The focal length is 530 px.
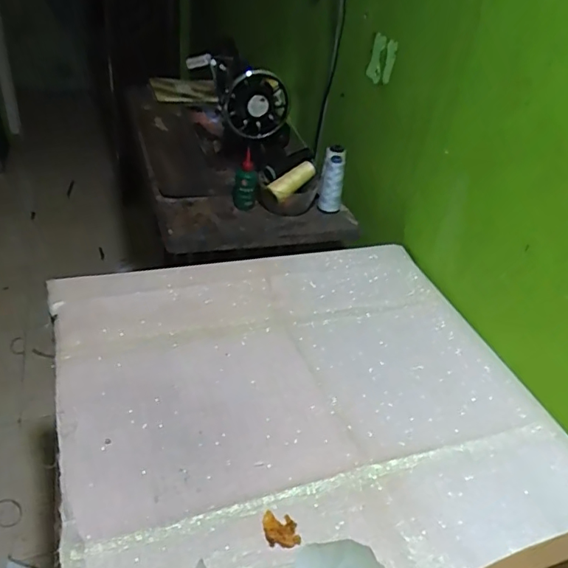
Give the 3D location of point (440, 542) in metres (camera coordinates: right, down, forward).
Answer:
(0.159, 0.262, 0.542)

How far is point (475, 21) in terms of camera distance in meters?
0.73

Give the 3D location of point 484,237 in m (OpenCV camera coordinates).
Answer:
(0.297, -0.068, 0.793)

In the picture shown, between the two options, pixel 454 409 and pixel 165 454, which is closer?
pixel 165 454

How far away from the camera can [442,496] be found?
0.59 metres

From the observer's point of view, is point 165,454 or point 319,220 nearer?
point 165,454

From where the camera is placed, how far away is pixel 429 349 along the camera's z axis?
2.549ft

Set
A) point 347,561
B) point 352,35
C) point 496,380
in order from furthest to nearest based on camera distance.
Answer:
point 352,35, point 496,380, point 347,561

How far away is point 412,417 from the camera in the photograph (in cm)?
67.4

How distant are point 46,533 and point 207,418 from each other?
82.0cm

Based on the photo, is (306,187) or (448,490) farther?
(306,187)

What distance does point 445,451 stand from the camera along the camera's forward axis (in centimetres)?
64.0

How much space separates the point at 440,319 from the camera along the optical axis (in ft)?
2.72

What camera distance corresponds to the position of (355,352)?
0.76 m

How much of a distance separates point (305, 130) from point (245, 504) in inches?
37.23

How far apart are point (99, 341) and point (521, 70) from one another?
2.136ft

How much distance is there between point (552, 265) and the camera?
679 millimetres

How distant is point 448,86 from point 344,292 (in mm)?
349

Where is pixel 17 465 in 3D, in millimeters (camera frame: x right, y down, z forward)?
(-660, 450, 1322)

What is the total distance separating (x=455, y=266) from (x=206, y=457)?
49.0 cm

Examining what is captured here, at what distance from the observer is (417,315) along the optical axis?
839 mm

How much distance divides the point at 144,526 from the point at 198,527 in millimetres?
52

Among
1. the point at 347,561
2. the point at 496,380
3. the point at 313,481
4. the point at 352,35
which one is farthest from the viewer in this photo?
the point at 352,35
